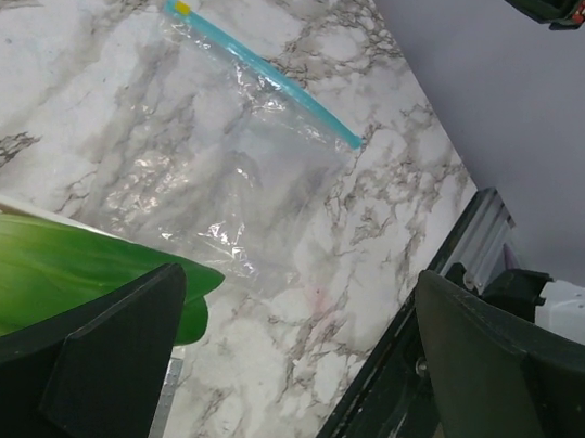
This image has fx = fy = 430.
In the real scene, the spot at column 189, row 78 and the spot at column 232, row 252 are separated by 7.2 inches, point to point.
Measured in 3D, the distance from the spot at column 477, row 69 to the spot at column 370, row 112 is 8.5 inches.
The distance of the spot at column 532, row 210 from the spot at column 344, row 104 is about 16.8 inches.
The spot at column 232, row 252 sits 16.7 inches from the camera.
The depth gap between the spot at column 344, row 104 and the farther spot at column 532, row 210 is 6.7 inches.
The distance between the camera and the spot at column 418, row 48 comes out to 28.0 inches.
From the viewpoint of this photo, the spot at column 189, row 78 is 17.4 inches away.
